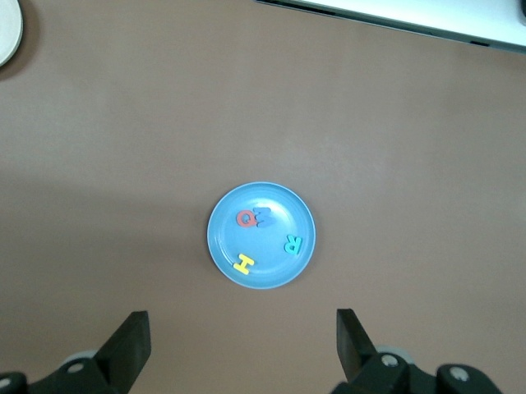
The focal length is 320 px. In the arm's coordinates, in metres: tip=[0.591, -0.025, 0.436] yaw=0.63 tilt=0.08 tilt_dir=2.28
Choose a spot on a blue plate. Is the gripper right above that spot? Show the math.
Blue plate: pixel (261, 230)
Where the gripper would land: (258, 222)
Error right in the picture ≈ 0.005 m
Error up in the picture ≈ -0.015 m
Picture right, in the arm's axes = (cos(yaw), sin(yaw)) = (cos(0.63), sin(0.63)) = (0.808, 0.589)
Picture up, in the arm's axes = (-sin(yaw), cos(yaw)) = (-0.589, 0.808)
Move = error right · picture right + error up · picture up = 0.005 · (0.808, 0.589) + (-0.015) · (-0.589, 0.808) = (0.013, -0.009) m
Target = tip + move = (0.591, -0.025) + (0.013, -0.009) = (0.604, -0.034) m
Length of the move = √(0.013² + (-0.009)²) = 0.016 m
Lined up (within 0.02 m)? 0.016 < 0.02, so yes
